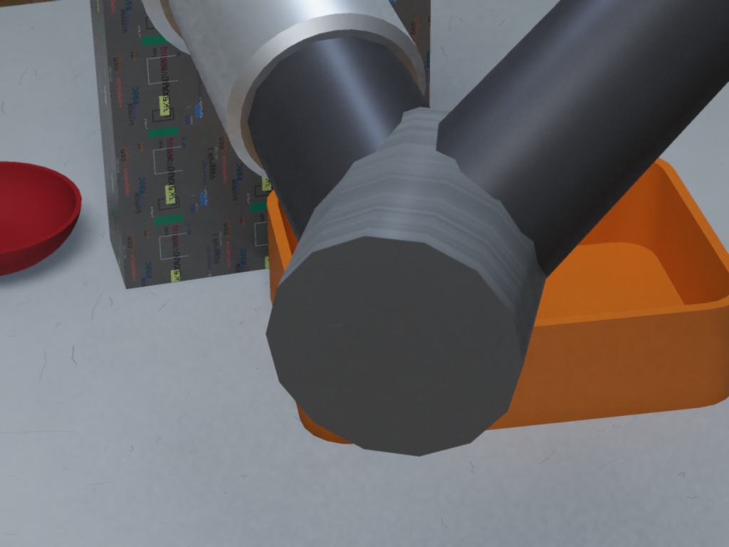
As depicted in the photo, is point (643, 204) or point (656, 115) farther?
point (643, 204)

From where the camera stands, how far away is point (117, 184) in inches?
40.98

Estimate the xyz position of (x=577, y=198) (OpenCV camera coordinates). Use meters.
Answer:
(0.050, -0.018, 0.465)

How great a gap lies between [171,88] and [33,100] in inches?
10.87

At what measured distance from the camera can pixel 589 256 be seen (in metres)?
1.094

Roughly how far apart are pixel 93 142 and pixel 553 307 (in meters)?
0.332

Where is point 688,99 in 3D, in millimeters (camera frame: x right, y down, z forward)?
(79, -42, 480)

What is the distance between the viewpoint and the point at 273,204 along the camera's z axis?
1035 millimetres

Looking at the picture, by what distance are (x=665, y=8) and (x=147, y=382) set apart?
56.5 centimetres

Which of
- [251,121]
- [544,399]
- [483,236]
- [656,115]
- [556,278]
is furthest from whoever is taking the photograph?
[556,278]

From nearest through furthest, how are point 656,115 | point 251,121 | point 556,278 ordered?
point 656,115 < point 251,121 < point 556,278

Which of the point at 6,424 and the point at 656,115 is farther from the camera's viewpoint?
the point at 6,424

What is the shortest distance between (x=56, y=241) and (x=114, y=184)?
0.154ft

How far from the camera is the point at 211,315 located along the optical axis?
1051mm

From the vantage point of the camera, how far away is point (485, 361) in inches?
17.34

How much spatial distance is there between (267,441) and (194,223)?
160mm

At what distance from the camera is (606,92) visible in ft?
1.534

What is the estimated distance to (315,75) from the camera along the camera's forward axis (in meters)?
0.496

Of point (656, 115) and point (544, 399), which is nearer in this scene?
point (656, 115)

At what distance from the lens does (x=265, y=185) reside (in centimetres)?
106.3

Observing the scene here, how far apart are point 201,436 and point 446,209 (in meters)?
0.533

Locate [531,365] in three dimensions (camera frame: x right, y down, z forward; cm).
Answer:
(8.0, 4.4, 94.5)

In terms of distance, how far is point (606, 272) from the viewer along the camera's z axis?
107.9 centimetres
